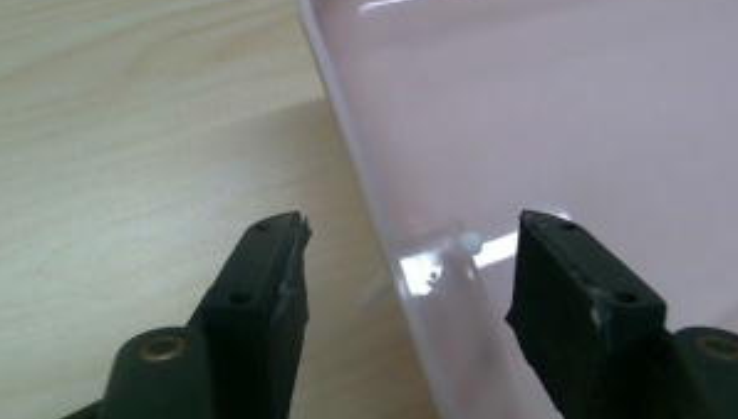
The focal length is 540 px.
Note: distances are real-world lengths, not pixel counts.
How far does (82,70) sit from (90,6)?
0.026 meters

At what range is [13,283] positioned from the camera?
188 mm

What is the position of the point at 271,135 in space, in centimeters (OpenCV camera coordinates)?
(-3.9, -2.9, 21.4)

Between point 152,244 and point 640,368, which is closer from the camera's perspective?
point 640,368

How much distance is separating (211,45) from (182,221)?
71mm

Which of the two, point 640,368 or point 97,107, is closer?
point 640,368

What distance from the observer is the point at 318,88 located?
0.220 m

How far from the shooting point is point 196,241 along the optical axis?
0.203m

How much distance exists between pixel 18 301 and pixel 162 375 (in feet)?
0.536

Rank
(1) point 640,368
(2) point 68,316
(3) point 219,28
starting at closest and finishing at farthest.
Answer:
(1) point 640,368 → (2) point 68,316 → (3) point 219,28

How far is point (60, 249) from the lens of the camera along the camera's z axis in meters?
0.193

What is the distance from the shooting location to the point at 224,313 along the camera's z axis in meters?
0.070

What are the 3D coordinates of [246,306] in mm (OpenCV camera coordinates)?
(-16, 13, 71)

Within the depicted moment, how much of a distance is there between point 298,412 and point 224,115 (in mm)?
119

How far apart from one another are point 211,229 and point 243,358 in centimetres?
14.1

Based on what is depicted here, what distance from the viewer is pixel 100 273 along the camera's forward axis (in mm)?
195

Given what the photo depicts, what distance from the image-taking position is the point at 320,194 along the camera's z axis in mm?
215

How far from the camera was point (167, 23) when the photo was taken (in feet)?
0.688

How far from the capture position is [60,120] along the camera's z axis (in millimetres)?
198

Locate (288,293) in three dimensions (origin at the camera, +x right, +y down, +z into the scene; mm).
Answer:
(-12, 13, 83)

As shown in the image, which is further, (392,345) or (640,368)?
(392,345)

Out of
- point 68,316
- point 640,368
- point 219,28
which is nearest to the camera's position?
point 640,368
